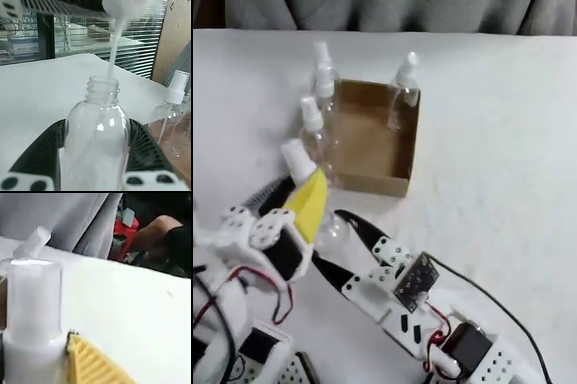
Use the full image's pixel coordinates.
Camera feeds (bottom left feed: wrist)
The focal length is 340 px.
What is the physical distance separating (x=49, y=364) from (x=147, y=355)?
445 millimetres

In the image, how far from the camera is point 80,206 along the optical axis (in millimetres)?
603

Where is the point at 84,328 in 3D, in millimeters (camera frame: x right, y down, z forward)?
(-17, 60, 517)

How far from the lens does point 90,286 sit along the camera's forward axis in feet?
2.025

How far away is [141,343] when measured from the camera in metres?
0.559

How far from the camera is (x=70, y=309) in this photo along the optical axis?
534 mm

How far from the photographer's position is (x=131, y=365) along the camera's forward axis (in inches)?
20.07

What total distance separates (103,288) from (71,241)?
0.111 metres

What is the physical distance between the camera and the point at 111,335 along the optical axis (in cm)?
54.1

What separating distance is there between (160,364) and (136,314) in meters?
0.105

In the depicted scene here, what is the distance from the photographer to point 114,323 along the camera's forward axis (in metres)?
0.567

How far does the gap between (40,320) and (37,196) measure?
1.619ft

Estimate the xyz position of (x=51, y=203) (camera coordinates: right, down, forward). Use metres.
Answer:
(-0.077, -0.151, 0.588)

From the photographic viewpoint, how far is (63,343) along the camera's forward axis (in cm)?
12.0

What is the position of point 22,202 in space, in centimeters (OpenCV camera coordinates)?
(-12.6, -15.0, 57.0)

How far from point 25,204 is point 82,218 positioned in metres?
0.110

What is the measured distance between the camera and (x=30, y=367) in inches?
4.52
